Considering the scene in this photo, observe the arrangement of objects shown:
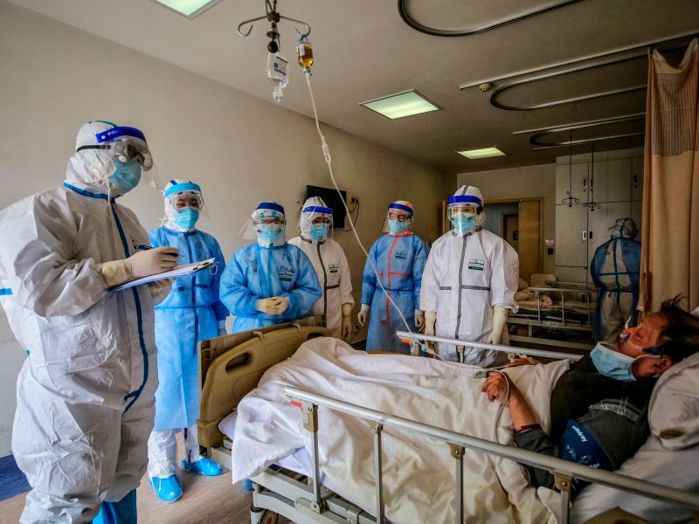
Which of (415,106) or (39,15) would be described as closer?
(39,15)

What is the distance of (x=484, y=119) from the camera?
4.69 m

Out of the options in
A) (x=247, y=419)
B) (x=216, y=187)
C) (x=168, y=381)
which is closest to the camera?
(x=247, y=419)

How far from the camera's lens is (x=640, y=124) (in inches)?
186

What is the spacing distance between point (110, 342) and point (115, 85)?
2.47m

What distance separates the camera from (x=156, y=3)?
8.05 feet

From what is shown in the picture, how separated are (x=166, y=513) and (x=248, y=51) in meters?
3.33

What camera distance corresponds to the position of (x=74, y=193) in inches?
59.0

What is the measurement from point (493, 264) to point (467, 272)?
0.66 feet

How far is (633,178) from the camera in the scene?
17.4 feet

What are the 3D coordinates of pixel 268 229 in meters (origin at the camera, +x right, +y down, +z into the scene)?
(-0.57, -0.23, 2.62)

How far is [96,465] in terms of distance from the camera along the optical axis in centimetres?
139

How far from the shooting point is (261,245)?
2658mm

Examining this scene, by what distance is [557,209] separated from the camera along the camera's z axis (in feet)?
19.8

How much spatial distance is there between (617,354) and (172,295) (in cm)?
246

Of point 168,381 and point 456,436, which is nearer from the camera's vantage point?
point 456,436

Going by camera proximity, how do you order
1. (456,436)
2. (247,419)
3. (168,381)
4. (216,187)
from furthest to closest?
(216,187) → (168,381) → (247,419) → (456,436)

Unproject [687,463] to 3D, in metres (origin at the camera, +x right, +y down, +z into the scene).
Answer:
(0.93, 0.55, 0.96)

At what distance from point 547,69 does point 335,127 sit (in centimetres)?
272

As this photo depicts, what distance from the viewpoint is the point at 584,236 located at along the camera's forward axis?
5796 mm

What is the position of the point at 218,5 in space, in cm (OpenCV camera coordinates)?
(-86, -170, 246)

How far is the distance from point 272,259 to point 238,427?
128cm
